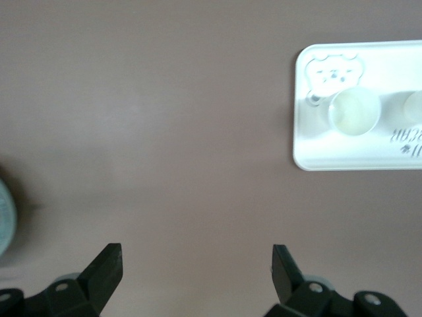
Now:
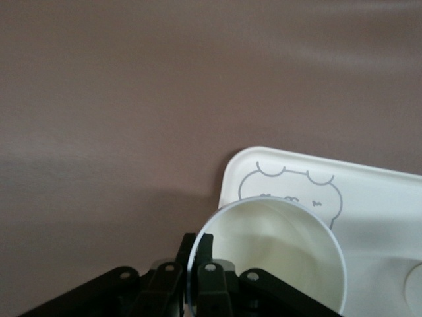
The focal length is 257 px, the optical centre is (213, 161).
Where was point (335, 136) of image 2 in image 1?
[357, 29]
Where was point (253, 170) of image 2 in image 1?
[310, 60]
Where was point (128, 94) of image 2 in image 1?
[238, 33]
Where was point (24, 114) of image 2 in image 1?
[189, 56]
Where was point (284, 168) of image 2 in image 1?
[328, 54]
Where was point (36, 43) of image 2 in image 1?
[186, 17]
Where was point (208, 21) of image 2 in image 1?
out of view
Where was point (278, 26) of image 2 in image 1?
out of view
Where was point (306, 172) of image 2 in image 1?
[341, 54]
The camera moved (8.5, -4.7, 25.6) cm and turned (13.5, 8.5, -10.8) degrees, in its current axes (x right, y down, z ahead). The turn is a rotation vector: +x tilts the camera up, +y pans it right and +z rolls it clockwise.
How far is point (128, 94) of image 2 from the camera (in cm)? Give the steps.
In image 1: (238, 33)
Lens distortion: small
Corrected for the turn = (238, 33) rotated by (-13.5, -8.5, 10.8) degrees = (215, 105)
Disparity in x = 215 − 128 = 87 px
Pixels from centre = 215 − 213 = 2 px
Depth = (focal length × move right − pixels from centre × move ahead) ÷ disparity = (257 × 8.5 − 2 × 25.6) ÷ 87 = (2184.5 − 51.2) ÷ 87 = 2133.3 ÷ 87 = 24.5 cm
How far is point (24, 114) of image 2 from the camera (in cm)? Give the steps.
In image 1: (189, 56)
Lens distortion: small
Corrected for the turn = (189, 56) rotated by (-13.5, -8.5, 10.8) degrees = (167, 114)
Disparity in x = 167 − 24 = 143 px
Pixels from centre = 167 − 213 = -46 px
Depth = (focal length × move right − pixels from centre × move ahead) ÷ disparity = (257 × 8.5 − (-46) × 25.6) ÷ 143 = (2184.5 − (-1177.6)) ÷ 143 = 3362.1 ÷ 143 = 23.5 cm
